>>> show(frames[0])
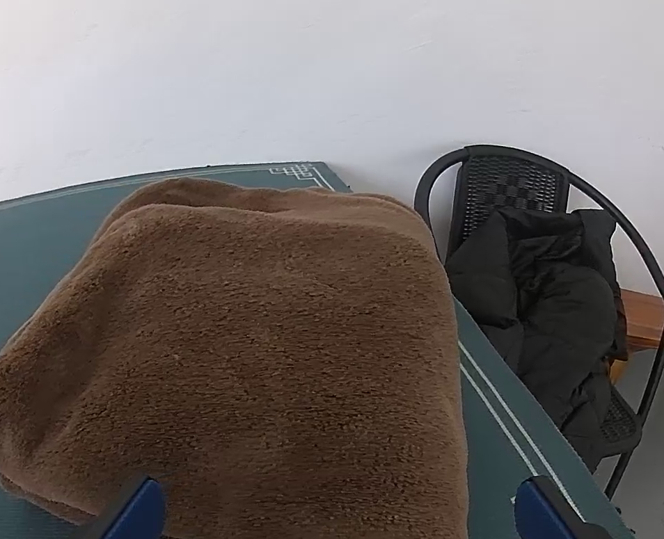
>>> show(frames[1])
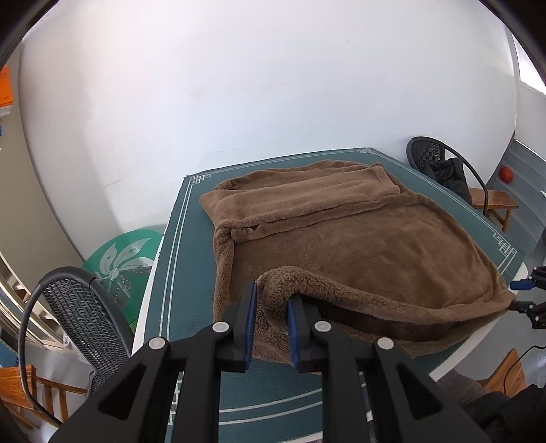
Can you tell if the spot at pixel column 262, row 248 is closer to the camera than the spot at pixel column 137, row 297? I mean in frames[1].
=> yep
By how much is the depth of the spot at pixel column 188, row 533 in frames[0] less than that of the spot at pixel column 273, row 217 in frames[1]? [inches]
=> 8.6 in
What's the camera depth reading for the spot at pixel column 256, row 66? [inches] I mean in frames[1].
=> ~20.9 in
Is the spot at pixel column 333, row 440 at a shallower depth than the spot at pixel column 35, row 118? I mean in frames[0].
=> yep
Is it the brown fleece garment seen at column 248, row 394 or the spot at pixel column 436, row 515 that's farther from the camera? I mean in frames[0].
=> the brown fleece garment seen at column 248, row 394
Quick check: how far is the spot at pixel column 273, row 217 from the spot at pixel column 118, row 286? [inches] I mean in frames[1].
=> ~21.2 in
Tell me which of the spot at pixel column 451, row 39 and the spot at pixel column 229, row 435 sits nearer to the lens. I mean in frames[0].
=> the spot at pixel column 229, row 435
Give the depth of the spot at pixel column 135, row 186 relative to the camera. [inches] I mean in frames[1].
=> ~26.0 in
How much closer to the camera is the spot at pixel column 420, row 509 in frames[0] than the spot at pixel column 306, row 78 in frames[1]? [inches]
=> 17.3 in
